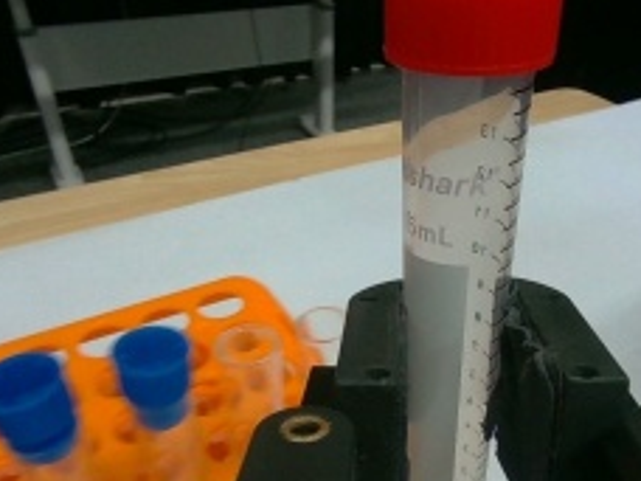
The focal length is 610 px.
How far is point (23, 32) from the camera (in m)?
1.352
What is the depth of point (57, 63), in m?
1.465
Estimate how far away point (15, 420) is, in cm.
11.4
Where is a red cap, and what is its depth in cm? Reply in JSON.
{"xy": [473, 23], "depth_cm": 6.2}
